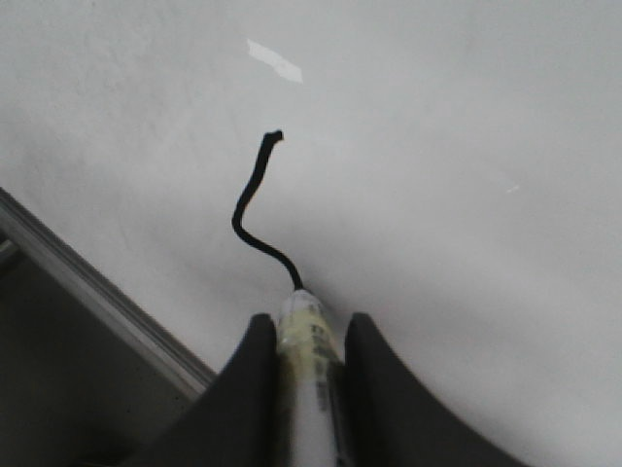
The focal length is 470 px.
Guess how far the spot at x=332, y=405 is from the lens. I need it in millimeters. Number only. 86
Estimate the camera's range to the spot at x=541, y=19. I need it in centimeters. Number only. 13.5
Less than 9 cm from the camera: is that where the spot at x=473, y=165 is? no
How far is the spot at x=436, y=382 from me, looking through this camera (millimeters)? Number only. 171
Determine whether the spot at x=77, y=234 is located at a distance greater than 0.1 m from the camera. yes
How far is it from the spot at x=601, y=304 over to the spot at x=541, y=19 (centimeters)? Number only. 8.4
